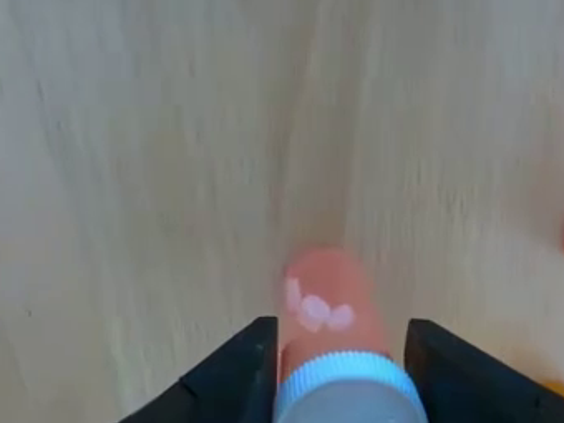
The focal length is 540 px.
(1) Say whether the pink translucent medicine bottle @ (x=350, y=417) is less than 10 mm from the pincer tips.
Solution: No.
